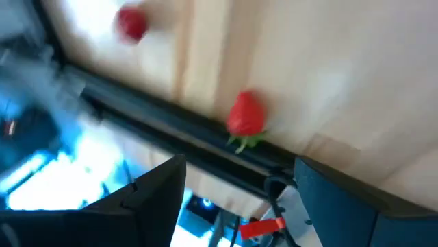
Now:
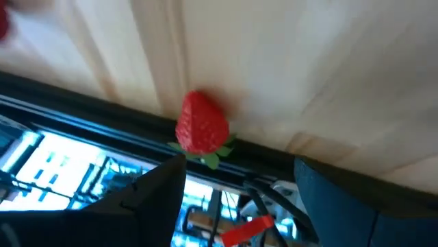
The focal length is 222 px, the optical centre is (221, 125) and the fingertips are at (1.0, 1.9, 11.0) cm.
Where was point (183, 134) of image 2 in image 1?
[233, 118]
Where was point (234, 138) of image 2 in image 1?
[263, 136]
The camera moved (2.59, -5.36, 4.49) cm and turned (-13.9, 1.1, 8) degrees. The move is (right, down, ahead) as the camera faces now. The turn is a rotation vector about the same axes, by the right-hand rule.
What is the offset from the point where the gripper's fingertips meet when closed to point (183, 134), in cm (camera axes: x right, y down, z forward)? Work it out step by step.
Match in image 1: (233, 118)
Lens distortion: small
Corrected for the turn = (233, 118) rotated by (13.9, -1.1, -8) degrees = (224, 61)
Parallax in y = 61 - 134 = -73 px
Pixels from centre = 61 - 125 = -64 px
Depth = (focal length * move down - pixels from centre * move ahead) / parallax = (222 * (-5.36) - (-64) * 4.49) / (-73) = (-1189.92 - (-287.36)) / (-73) = -902.56 / (-73) = 12.4 cm
Right of the camera = (x - centre x) * depth / focal length = (183 - 221) * 12.4 / 222 = -2.1 cm
Down from the camera = (y - centre y) * depth / focal length = (134 - 125) * 12.4 / 222 = 0.5 cm
From the fingertips = (right, down, depth) - fingertips = (-2.1, 0.5, 12.4) - (1.0, 1.9, 11.0) = (-3.1, -1.4, 1.4) cm
If I closed now, would that point be between the fingertips? no
